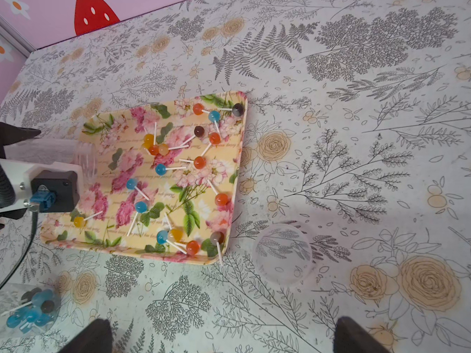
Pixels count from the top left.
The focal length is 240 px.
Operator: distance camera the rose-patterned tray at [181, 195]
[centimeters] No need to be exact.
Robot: about 30 centimeters
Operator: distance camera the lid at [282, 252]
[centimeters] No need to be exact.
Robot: about 23 centimeters
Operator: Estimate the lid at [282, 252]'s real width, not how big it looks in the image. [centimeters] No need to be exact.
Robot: about 6 centimeters
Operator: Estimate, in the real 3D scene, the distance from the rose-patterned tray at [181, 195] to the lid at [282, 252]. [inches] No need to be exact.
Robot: about 5 inches
